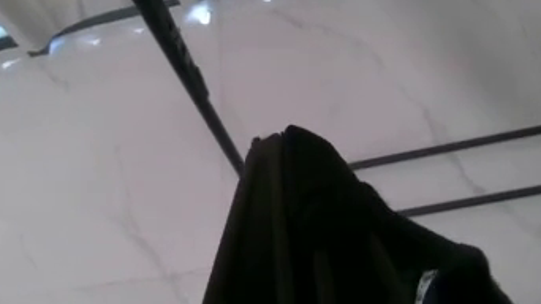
Q: What distance separates the spot at pixel 19,16 from the spot at pixel 117,192, in feet?
A: approximately 2.3 ft
Q: the depth at the spot at pixel 397,10, in feet?
A: approximately 4.8 ft
Q: How far are the spot at pixel 347,18 and the spot at pixel 168,102 from each other, in feet?
A: approximately 1.8 ft
